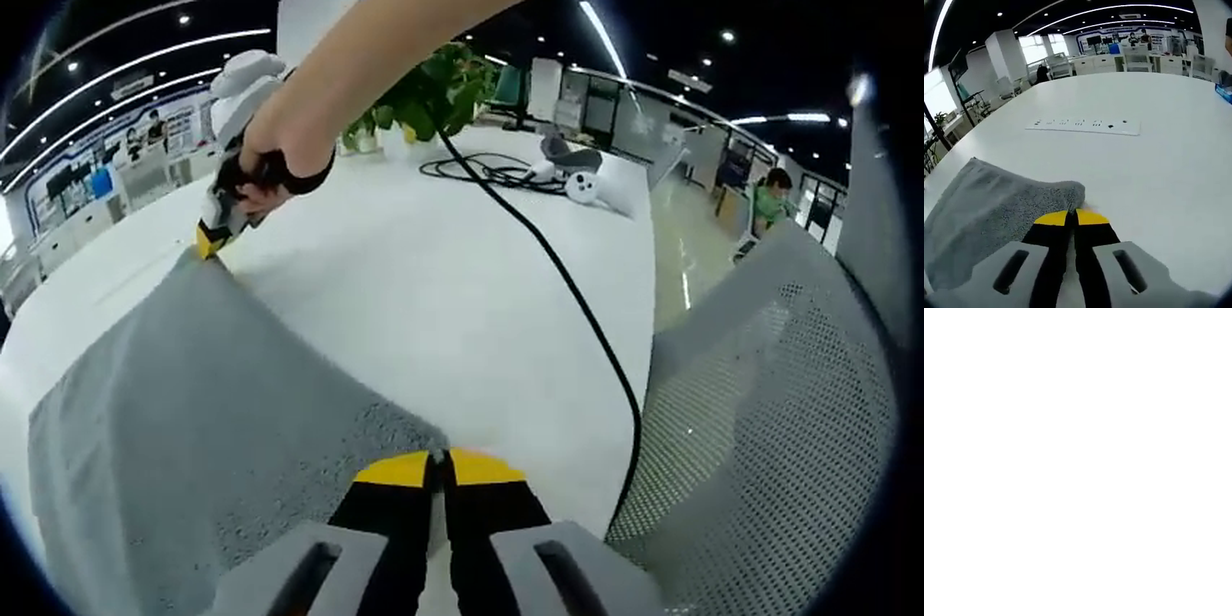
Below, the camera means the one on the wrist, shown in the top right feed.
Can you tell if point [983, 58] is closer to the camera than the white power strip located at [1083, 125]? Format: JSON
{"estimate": false}

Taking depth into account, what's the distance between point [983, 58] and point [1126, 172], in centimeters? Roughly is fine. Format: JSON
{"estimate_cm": 543}

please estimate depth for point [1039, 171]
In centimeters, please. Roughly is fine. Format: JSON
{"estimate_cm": 22}

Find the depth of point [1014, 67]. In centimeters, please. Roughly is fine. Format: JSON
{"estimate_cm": 321}

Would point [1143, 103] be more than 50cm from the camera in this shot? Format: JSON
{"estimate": false}

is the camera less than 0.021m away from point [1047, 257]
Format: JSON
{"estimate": false}

